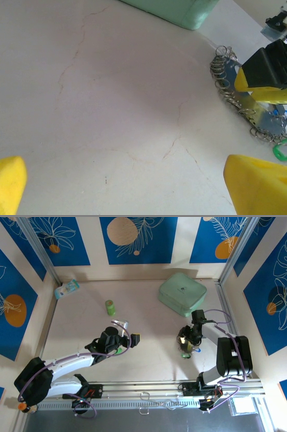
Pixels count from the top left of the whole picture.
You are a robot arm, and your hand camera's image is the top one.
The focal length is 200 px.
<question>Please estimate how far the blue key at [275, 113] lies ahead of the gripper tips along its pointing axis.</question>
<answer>Approx. 225 mm.</answer>
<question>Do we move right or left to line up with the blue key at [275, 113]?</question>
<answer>The answer is right.</answer>
